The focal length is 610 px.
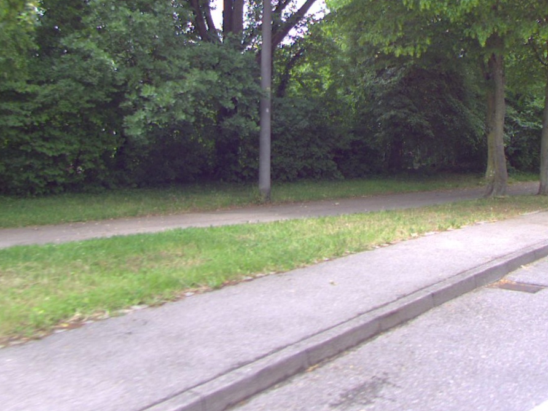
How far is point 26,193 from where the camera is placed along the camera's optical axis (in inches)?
590

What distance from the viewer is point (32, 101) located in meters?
14.3

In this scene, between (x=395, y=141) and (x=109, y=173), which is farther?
(x=395, y=141)

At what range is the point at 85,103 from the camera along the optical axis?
14.6 metres

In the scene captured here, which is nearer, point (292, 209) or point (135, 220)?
point (135, 220)

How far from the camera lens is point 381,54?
15408 mm

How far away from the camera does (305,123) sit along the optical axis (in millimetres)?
19587

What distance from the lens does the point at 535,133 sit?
26116 mm

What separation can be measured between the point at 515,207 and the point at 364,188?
6.77 m

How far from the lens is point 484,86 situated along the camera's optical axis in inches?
572

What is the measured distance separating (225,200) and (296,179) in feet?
18.3

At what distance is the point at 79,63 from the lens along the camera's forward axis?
45.6 ft

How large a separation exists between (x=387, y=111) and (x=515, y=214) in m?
11.0

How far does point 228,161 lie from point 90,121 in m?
5.60

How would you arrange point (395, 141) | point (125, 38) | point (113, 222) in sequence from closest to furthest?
point (113, 222), point (125, 38), point (395, 141)

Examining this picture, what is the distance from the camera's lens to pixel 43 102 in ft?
48.1

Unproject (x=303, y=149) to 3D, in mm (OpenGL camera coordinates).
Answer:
(996, 1820, -20623)

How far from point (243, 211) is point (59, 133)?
5.09 m

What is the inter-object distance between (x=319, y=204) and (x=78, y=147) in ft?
20.7

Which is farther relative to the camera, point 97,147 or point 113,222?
point 97,147

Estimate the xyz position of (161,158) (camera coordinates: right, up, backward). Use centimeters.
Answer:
(-343, 136, -1831)

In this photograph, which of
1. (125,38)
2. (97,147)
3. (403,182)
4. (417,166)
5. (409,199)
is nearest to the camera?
(125,38)

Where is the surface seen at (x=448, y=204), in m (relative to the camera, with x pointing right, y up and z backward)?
(4.00, 0.03, -14.37)
